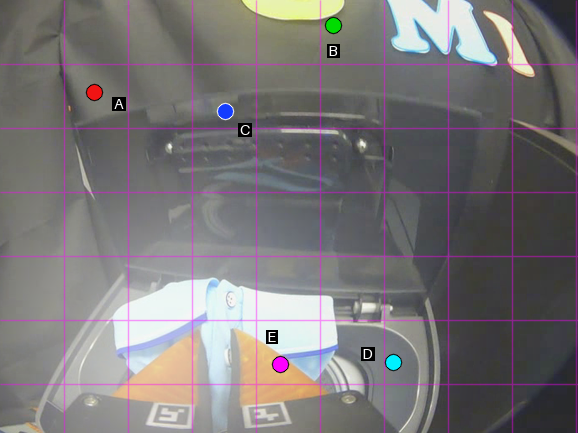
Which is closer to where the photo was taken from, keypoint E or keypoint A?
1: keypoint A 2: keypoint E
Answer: 2
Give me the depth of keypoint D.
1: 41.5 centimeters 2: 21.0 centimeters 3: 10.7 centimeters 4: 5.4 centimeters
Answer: 2
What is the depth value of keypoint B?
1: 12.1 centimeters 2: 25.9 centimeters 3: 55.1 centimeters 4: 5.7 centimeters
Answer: 3
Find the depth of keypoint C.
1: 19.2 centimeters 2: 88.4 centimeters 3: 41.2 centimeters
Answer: 1
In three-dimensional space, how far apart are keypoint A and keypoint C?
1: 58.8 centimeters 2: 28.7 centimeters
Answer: 1
